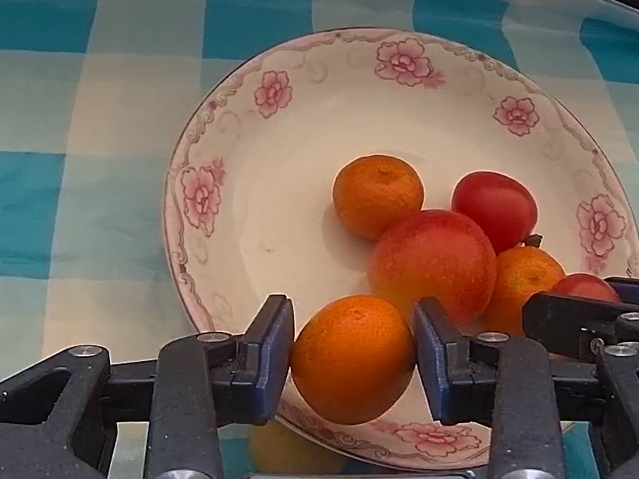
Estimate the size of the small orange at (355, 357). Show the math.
Real size ≈ 3.2 cm
Endpoints: (308, 405), (400, 313)
Size in pixels = √((400 − 308)² + (405 − 313)²) = 130 px
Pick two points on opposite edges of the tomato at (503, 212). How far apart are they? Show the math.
Real size ≈ 3.4 cm
Endpoints: (465, 176), (527, 235)
Size in pixels = √((527 − 465)² + (235 − 176)²) = 86 px
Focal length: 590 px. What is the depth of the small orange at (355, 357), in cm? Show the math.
Depth = focal length × real size / size in pixels = 590 × 3.2 / 130 = 14.5 cm
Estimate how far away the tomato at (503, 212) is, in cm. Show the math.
Depth = focal length × real size / size in pixels = 590 × 3.4 / 86 = 23.3 cm
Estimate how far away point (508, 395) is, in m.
0.085
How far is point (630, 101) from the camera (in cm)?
31.8
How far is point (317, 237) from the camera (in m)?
0.223
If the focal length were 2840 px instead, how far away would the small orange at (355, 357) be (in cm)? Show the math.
Depth = focal length × real size / size in pixels = 2840 × 3.2 / 130 = 69.9 cm
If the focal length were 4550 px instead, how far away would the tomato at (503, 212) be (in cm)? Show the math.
Depth = focal length × real size / size in pixels = 4550 × 3.4 / 86 = 179.9 cm
